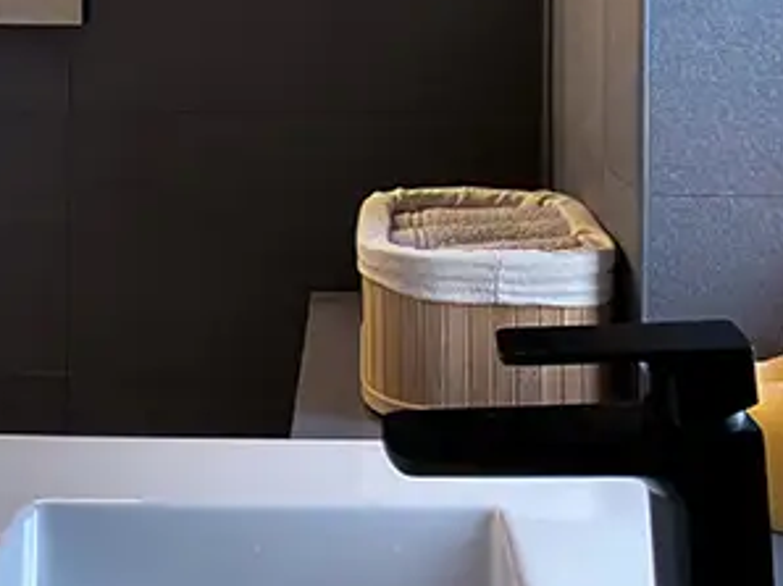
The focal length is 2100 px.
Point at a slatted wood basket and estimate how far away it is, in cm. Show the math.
Pixel: (474, 295)
Opposite edges: (363, 332), (613, 248)
Apparent size = sqrt((613 - 363)**2 + (332 - 248)**2) = 264 px
Actual size ~ 17.2 cm
Depth = focal length * actual size / apparent size = 2100 * 17.2 / 264 = 136.8 cm
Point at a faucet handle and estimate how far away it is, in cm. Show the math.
Pixel: (663, 356)
Opposite edges: (497, 332), (755, 379)
Apparent size = sqrt((755 - 497)**2 + (379 - 332)**2) = 262 px
Actual size ~ 11.6 cm
Depth = focal length * actual size / apparent size = 2100 * 11.6 / 262 = 93.0 cm
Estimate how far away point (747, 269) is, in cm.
132.7
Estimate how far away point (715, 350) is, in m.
0.927
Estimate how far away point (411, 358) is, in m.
1.375
